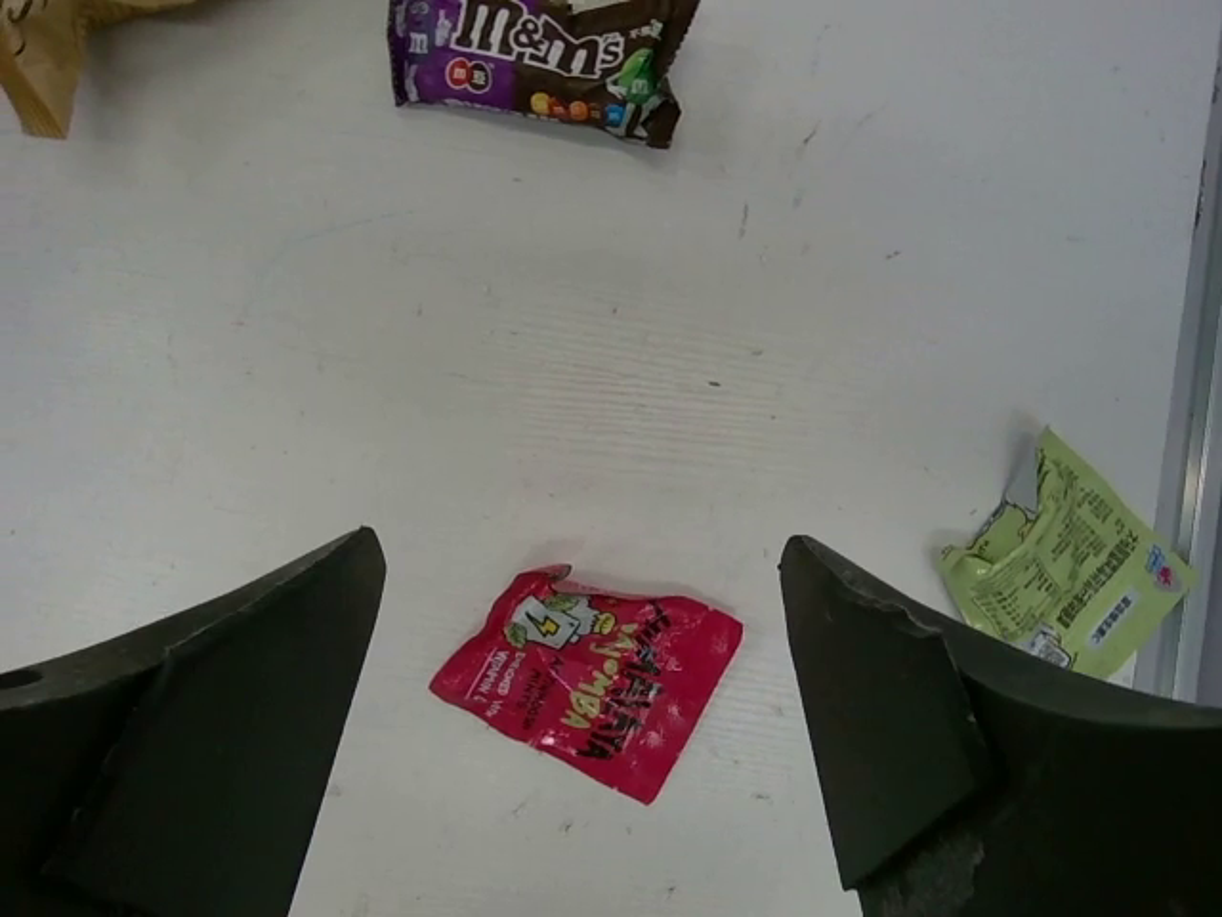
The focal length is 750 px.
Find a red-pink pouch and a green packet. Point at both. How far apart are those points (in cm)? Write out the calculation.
Red-pink pouch: pixel (596, 677), depth ≈ 30.5 cm
Green packet: pixel (1066, 577), depth ≈ 30.0 cm
Difference in the image plane ≈ 19.5 cm
Depth difference = 30.5 − 30.0 = 0.5 cm
Distance = √(difference in the image plane² + depth difference²) = √(19.5² + 0.5²) = 19.5 cm
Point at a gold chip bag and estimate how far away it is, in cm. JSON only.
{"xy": [44, 33], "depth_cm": 27.1}
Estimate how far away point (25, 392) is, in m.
0.32
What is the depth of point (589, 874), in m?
0.31
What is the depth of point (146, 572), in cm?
31.5
